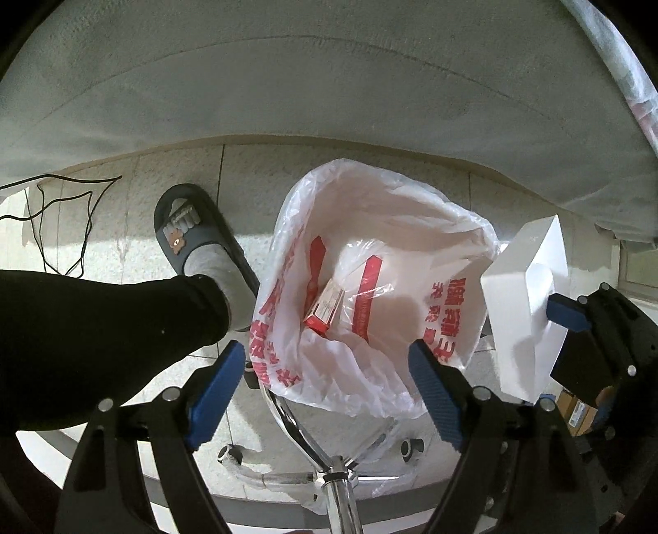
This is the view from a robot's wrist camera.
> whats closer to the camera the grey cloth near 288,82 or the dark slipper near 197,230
It's the grey cloth.
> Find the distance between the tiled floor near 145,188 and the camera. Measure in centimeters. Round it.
The tiled floor near 145,188 sits about 37 centimeters away.
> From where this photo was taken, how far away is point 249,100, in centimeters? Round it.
Maybe 14 centimeters.
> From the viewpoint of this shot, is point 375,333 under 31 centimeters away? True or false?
false
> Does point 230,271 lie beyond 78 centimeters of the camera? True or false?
false
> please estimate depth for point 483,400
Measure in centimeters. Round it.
It's about 6 centimeters away.
